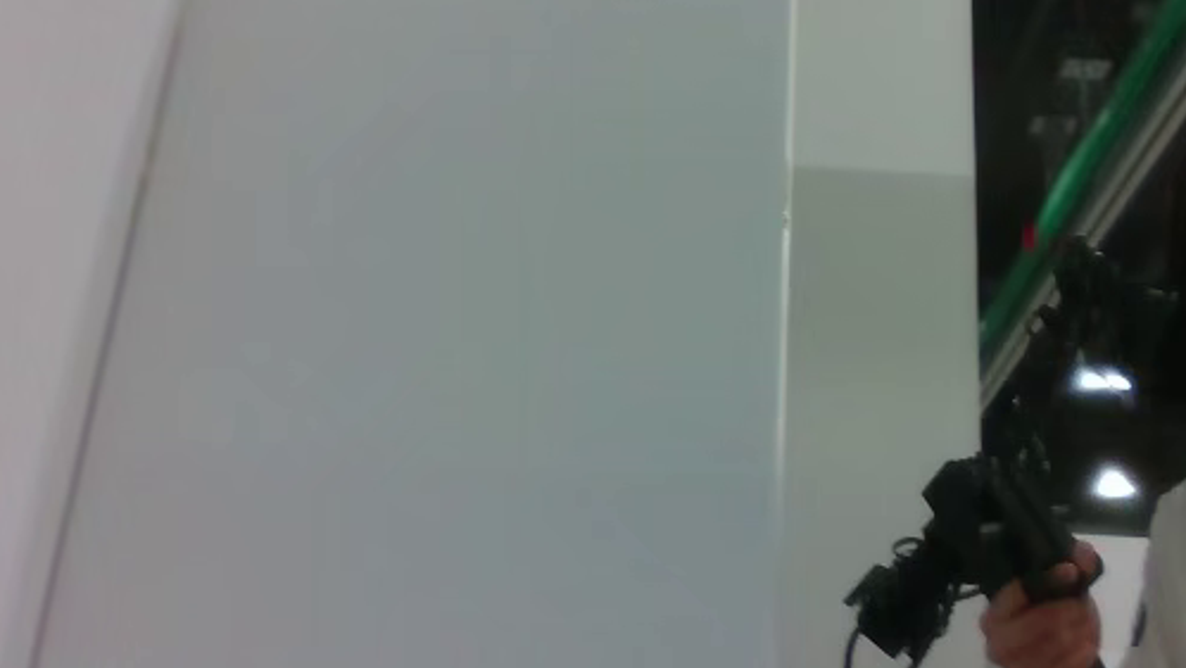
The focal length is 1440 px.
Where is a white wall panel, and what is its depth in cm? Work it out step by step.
Location: (462, 402)
Endpoints: (98, 378), (780, 402)
Apparent size = √((780 − 98)² + (402 − 378)²) = 682 px
Actual size ≈ 38.0 cm
Distance from the camera = focal length × actual size ÷ apparent size = 1440 × 38.0 ÷ 682 = 80.2 cm
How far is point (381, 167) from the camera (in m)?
0.870
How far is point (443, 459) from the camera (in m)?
0.803
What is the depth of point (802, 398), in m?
2.074
